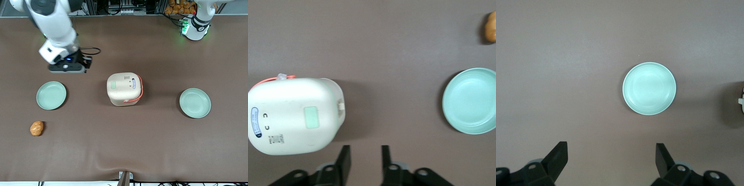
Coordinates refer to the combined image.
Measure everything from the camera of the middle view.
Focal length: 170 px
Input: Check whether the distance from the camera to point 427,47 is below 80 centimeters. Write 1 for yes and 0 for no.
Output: 1
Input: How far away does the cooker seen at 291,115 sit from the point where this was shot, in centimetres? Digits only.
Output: 34
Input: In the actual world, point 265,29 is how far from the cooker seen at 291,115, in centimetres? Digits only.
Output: 32
